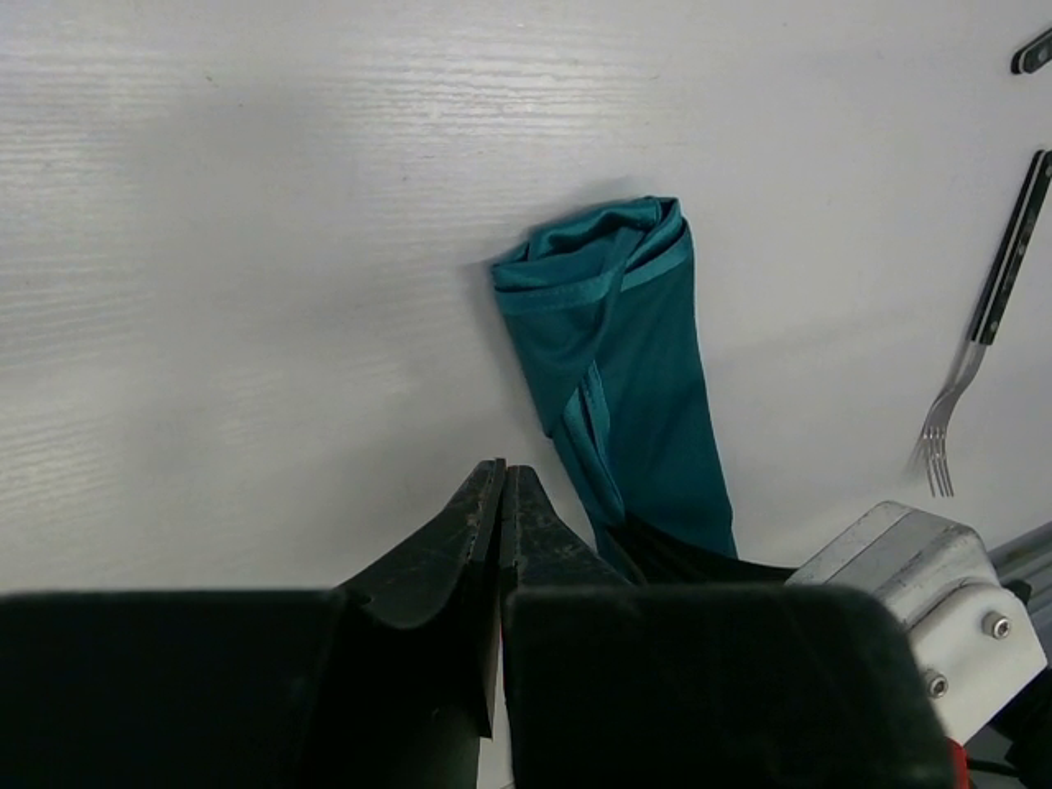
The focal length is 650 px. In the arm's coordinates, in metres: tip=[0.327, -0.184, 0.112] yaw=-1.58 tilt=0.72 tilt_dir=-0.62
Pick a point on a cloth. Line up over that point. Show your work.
Cloth: pixel (597, 291)
Where the gripper would land: (391, 371)
Offset right in the image: about 0.075 m
Offset up in the image: about 0.026 m
Image right, in the arm's axes = (cos(yaw), sin(yaw)) = (cos(-1.58), sin(-1.58)) = (-0.009, -1.000)
Image up, in the arm's axes = (-sin(yaw), cos(yaw)) = (1.000, -0.009)
Move = offset right * image right + offset up * image up = 0.075 * (-0.009, -1.000) + 0.026 * (1.000, -0.009) = (0.025, -0.075) m
Target = tip + move = (0.327, -0.184) + (0.025, -0.075) = (0.352, -0.259) m
Distance to move = sqrt(0.025^2 + (-0.075)^2) = 0.079 m
Already lined up (within 0.02 m)? 0.079 >= 0.02, so no
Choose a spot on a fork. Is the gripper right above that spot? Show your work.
Fork: pixel (929, 452)
Where the gripper would land: (391, 371)
Offset right in the image: about 0.353 m
Offset up in the image: about -0.104 m
Image right, in the arm's axes = (cos(yaw), sin(yaw)) = (cos(-1.58), sin(-1.58)) = (-0.009, -1.000)
Image up, in the arm's axes = (-sin(yaw), cos(yaw)) = (1.000, -0.009)
Move = offset right * image right + offset up * image up = 0.353 * (-0.009, -1.000) + (-0.104) * (1.000, -0.009) = (-0.107, -0.352) m
Target = tip + move = (0.327, -0.184) + (-0.107, -0.352) = (0.220, -0.536) m
Distance to move = sqrt((-0.107)^2 + (-0.352)^2) = 0.368 m
Lined up (within 0.02 m)? 0.368 >= 0.02, so no
